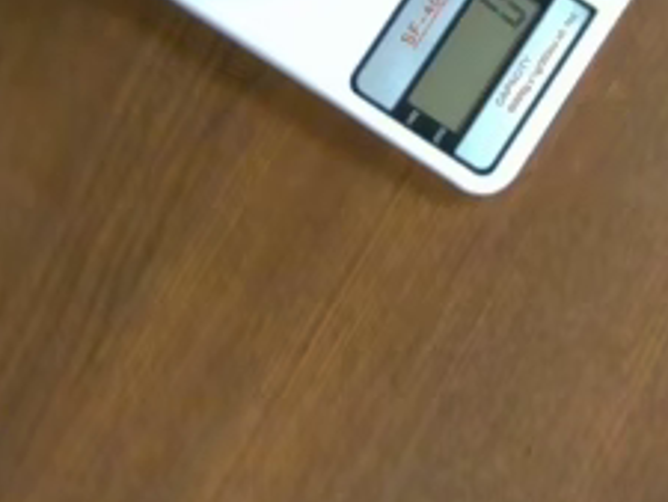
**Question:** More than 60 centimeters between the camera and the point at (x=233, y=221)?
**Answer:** No

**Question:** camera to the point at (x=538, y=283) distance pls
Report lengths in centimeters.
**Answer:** The point at (x=538, y=283) has a depth from the camera of 32.4 centimeters.

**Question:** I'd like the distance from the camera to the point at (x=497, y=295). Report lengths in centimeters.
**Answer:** Measured from the camera, the point at (x=497, y=295) is 32.5 centimeters away.

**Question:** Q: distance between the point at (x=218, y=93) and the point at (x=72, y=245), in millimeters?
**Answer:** The estimated distance from the point at (x=72, y=245) to the point at (x=218, y=93) is 73 millimeters.

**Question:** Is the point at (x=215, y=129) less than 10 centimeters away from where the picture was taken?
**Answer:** No

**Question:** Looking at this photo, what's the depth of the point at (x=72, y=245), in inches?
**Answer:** From where the picture was taken, the point at (x=72, y=245) is about 13.7 inches away.

